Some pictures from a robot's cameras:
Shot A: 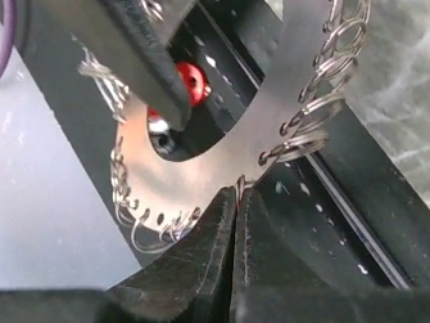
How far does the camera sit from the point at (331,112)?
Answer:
14.8cm
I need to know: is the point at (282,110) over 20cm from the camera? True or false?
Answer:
false
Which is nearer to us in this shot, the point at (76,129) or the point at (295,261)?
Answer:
the point at (295,261)
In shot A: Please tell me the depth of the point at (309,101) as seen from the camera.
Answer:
14.8cm
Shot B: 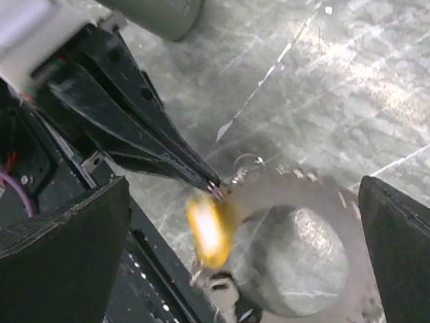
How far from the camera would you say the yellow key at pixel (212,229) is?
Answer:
28.8cm
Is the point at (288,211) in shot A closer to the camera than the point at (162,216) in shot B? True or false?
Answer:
true
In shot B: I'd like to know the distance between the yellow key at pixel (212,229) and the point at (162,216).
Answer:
11.8cm
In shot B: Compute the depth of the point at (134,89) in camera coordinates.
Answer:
26.4cm
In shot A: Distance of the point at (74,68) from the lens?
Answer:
30.9cm
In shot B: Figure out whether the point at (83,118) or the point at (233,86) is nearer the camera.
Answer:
the point at (83,118)
